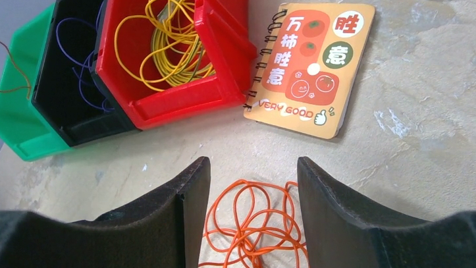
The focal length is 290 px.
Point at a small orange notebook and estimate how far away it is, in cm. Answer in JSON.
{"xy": [307, 66], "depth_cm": 21.7}
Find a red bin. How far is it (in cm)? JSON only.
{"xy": [153, 108], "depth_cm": 25.6}
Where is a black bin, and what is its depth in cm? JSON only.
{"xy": [85, 121], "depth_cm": 30.2}
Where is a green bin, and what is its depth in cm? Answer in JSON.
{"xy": [19, 125], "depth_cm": 38.3}
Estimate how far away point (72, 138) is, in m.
0.32
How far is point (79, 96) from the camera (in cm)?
34.3
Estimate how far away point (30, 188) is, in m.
0.43
